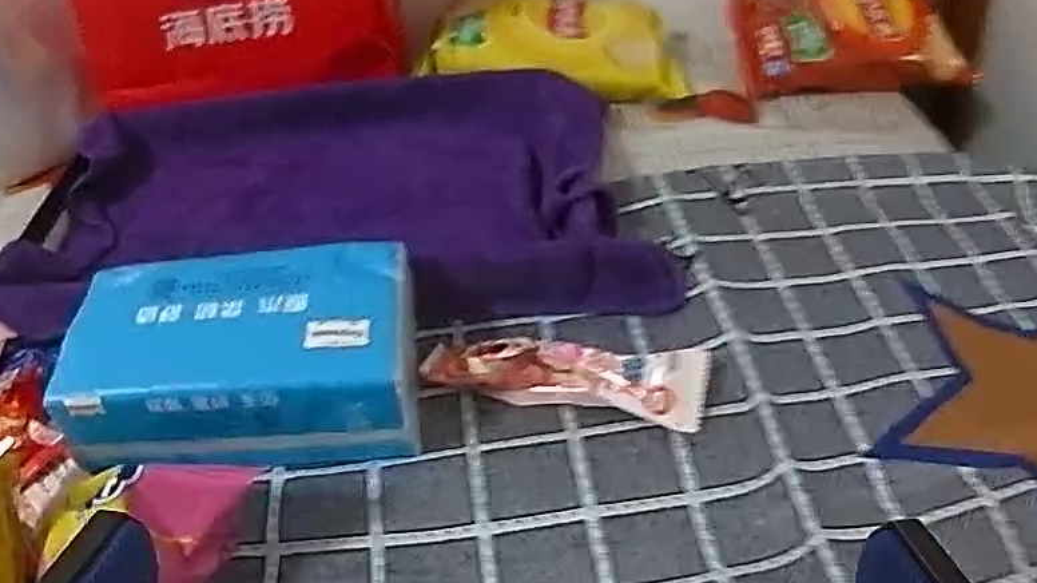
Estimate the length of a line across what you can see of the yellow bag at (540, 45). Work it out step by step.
True span ≈ 17.7 cm
Endpoints: (430, 38), (679, 56)
Span in pixels = √((679 − 430)² + (56 − 38)²) = 250 px
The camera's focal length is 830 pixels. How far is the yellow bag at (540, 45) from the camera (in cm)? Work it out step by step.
Distance = focal length × true span / span in pixels = 830 × 17.7 / 250 = 58.8 cm
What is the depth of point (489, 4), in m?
0.59
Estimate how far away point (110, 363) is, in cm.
31.2
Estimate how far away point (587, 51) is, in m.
0.56
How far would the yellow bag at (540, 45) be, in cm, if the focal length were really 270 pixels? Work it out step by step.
Distance = focal length × true span / span in pixels = 270 × 17.7 / 250 = 19.1 cm
